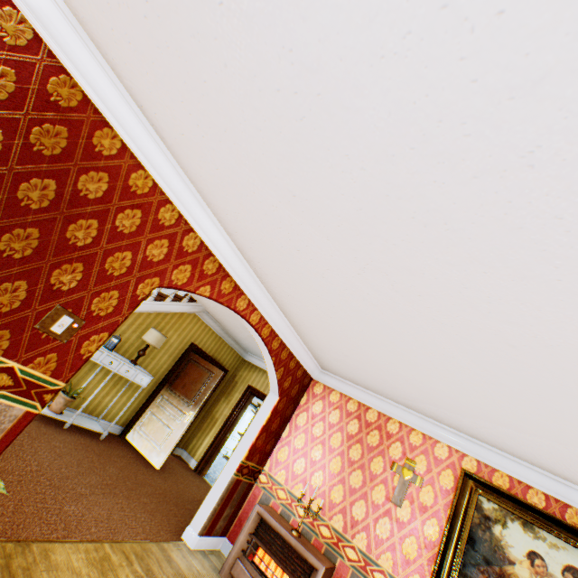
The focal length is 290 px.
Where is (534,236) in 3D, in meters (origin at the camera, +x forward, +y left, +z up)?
(1.38, -1.17, 0.25)

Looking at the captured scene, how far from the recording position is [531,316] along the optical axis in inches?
69.7

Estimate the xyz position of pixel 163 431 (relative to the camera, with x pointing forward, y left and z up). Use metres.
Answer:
(6.29, 2.74, -3.10)

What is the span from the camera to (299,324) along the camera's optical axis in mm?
4230

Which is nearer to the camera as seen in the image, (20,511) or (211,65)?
(211,65)

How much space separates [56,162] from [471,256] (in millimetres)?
2804

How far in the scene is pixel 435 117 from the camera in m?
1.21

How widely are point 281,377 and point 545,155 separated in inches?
170

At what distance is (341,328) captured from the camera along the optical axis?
3.49 metres

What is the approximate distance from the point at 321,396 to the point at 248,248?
3458 millimetres

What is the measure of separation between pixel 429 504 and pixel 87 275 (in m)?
4.88

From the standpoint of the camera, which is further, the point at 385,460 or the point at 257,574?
the point at 385,460

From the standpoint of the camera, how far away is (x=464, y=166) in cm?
130

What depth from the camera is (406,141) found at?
1348 millimetres

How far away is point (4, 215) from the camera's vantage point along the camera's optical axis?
1891 millimetres

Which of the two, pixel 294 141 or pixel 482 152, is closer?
pixel 482 152

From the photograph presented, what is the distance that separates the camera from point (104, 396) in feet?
19.2

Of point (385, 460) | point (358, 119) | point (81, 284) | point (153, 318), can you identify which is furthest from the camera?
point (153, 318)

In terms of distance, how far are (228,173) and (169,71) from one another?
71 centimetres

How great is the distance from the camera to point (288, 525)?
165 inches

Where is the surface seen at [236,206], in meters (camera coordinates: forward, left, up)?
(2.60, 0.48, 0.74)

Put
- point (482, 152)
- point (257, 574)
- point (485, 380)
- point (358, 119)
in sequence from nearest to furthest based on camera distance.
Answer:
point (482, 152) → point (358, 119) → point (485, 380) → point (257, 574)

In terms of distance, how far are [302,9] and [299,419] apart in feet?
17.7
